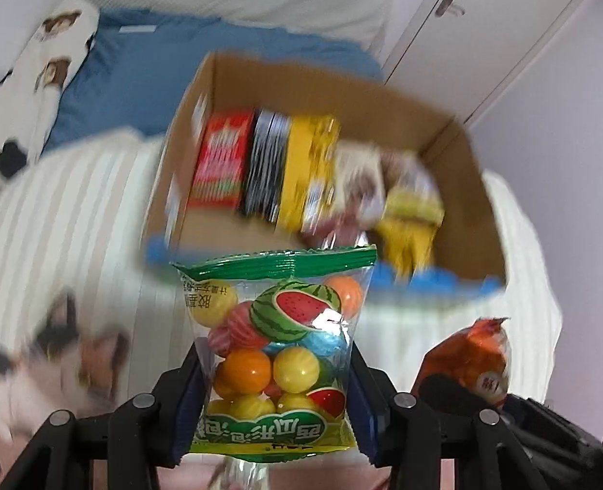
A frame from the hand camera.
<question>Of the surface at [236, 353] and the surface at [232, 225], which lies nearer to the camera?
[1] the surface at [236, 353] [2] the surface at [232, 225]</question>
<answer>1</answer>
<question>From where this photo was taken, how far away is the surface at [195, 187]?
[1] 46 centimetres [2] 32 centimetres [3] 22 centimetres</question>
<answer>2</answer>
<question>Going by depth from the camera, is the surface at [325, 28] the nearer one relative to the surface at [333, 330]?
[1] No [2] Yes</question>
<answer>1</answer>
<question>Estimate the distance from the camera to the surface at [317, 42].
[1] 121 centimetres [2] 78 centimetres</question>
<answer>1</answer>
